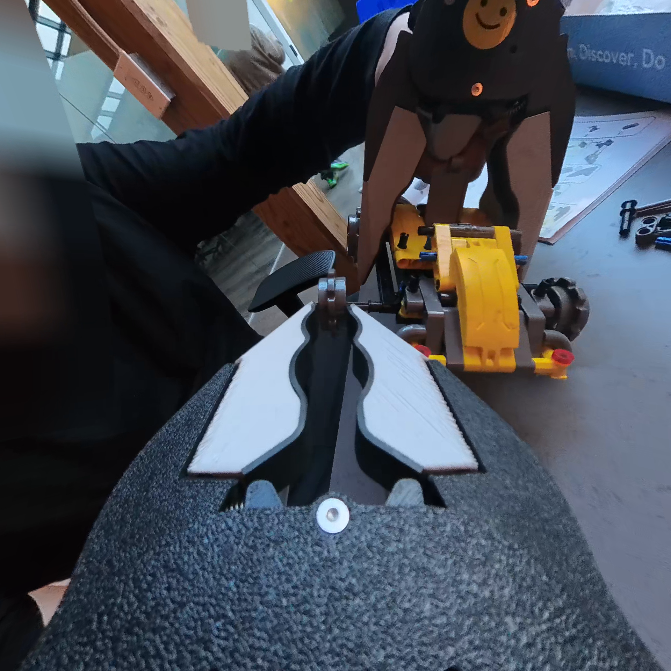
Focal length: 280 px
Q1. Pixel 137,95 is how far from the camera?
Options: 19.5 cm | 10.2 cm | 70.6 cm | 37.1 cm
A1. 70.6 cm

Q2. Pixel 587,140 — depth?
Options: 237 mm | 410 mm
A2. 237 mm

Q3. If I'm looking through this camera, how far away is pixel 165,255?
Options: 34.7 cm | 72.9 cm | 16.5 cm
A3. 34.7 cm

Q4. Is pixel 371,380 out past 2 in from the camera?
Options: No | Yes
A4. Yes

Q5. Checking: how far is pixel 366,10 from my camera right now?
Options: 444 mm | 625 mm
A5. 625 mm

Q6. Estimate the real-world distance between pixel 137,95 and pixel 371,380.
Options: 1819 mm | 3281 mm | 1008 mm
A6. 1008 mm

